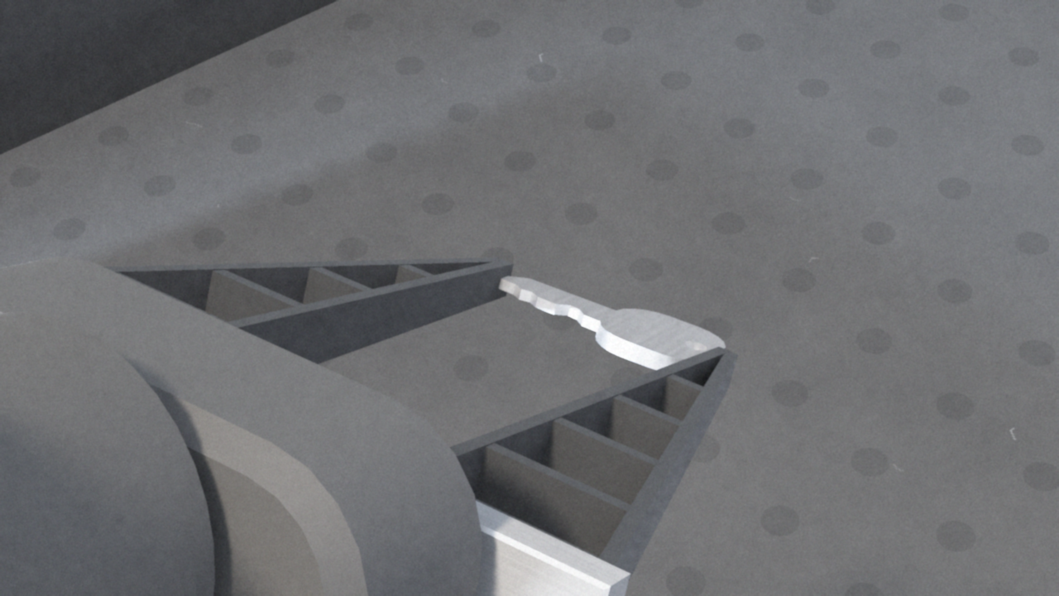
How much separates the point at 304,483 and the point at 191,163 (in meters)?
0.582

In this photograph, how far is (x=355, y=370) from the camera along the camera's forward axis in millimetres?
681

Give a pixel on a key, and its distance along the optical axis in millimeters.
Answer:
(620,327), 322 millimeters

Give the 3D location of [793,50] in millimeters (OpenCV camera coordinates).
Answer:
(111, -104, 798)

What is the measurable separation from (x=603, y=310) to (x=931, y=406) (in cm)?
35.0

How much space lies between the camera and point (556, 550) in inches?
8.72

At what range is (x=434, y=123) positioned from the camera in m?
0.777

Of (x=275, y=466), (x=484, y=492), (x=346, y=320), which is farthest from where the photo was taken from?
(x=346, y=320)

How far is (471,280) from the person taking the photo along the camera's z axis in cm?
32.5

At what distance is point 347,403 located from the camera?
21.8 cm

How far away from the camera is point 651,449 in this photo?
279 millimetres

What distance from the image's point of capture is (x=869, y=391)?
661mm

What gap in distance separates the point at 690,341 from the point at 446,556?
11.9 centimetres

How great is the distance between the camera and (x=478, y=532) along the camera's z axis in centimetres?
21.8

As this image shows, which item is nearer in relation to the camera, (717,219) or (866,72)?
(717,219)

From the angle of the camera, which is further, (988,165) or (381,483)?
(988,165)

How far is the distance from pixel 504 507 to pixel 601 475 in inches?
0.74

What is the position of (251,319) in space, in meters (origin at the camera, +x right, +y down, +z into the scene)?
(-0.040, 0.003, 0.275)
